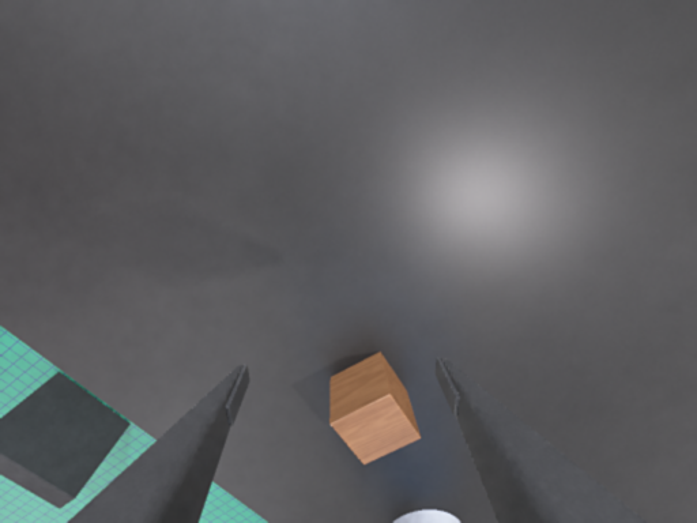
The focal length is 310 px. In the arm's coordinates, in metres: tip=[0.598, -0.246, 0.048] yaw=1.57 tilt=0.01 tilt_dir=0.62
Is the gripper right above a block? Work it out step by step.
Block: pixel (372, 409)
Spot straight below the gripper: (338, 265)
Gap right in the image ≈ 0.021 m
Gap up in the image ≈ -0.089 m
Image right, in the arm's axes = (cos(yaw), sin(yaw)) = (cos(1.57), sin(1.57)) = (0.001, 1.000)
Image up, in the arm's axes = (-sin(yaw), cos(yaw)) = (-1.000, 0.001)
Move = gap right × image right + gap up × image up = 0.021 × (0.001, 1.000) + (-0.089) × (-1.000, 0.001) = (0.089, 0.021) m
Goal = tip + move = (0.598, -0.246) + (0.089, 0.021) = (0.687, -0.225) m
Distance to move = √(0.089² + 0.021²) = 0.091 m
Lined up (within 0.02 m)? 0.091 ≥ 0.02, so no
